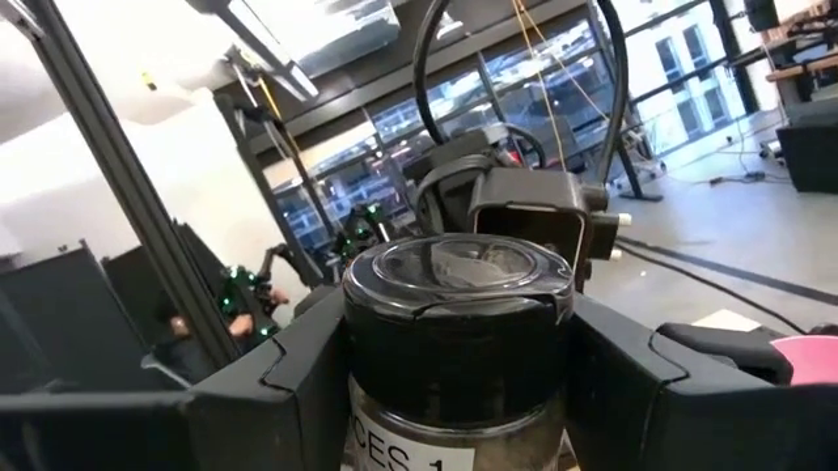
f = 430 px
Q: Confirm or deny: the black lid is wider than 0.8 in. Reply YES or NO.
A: YES
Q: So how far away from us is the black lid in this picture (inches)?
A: 3
